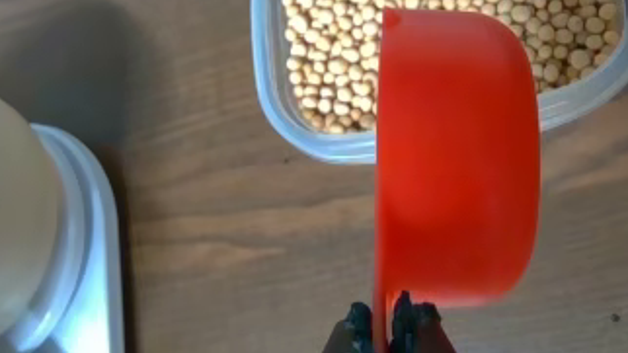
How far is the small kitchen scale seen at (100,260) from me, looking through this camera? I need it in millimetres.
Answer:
Approximately 361 millimetres
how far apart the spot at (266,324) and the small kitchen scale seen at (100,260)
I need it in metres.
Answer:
Approximately 0.100 metres
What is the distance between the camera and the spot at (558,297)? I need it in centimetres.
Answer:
Approximately 27.4 centimetres
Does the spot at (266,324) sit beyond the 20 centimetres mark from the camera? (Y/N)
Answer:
Y
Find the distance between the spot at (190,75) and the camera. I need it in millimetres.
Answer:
Approximately 383 millimetres
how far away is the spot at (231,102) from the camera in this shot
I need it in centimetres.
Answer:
Approximately 36.7 centimetres
